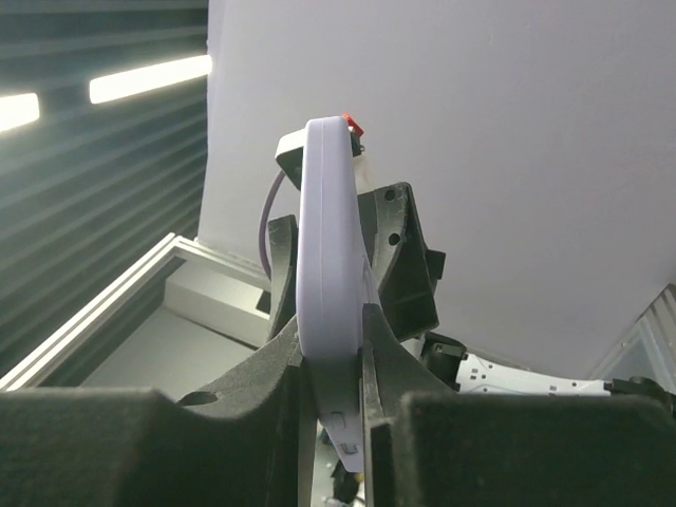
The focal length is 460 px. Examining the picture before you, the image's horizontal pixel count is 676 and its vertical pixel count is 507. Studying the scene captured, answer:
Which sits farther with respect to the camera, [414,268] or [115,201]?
[115,201]

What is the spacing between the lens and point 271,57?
0.762 metres

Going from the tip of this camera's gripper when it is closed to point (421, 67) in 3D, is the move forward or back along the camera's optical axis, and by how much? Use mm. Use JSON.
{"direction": "forward", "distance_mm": 547}

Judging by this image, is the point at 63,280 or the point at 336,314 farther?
the point at 63,280

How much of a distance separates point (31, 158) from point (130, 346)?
1693 millimetres

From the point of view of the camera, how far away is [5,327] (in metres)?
2.420

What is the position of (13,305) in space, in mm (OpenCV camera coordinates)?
(-1658, 267, 2405)

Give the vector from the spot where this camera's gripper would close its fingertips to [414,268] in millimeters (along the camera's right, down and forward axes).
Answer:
(51, -8, 159)

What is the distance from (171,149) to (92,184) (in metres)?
0.725

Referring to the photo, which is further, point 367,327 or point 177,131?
point 177,131

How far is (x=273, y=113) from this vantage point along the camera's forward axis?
0.813m

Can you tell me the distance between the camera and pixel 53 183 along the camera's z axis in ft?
7.793

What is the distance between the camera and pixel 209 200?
953mm

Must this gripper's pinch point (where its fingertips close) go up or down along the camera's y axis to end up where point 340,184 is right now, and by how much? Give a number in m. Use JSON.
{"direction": "up", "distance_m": 0.035}

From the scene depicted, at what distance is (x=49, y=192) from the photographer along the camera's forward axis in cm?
238.3

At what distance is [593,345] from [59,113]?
8.085 ft

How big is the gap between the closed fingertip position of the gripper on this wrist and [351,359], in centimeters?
5.3

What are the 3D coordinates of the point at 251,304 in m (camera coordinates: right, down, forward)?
(-0.672, 0.403, 3.650)

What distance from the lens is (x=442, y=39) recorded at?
667 mm

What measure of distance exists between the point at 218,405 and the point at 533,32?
0.728 m

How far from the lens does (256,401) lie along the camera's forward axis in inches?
2.72

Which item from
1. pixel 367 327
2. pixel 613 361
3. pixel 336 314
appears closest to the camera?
pixel 336 314

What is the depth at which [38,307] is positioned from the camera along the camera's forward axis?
2.576 m

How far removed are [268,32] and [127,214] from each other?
2.604 metres

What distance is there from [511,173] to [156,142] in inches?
110.67

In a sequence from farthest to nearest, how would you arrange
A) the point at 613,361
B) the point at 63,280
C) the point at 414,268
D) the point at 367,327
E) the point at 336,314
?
the point at 63,280, the point at 613,361, the point at 414,268, the point at 367,327, the point at 336,314

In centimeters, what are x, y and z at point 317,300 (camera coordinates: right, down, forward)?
(-0.4, 1.0, 9.5)
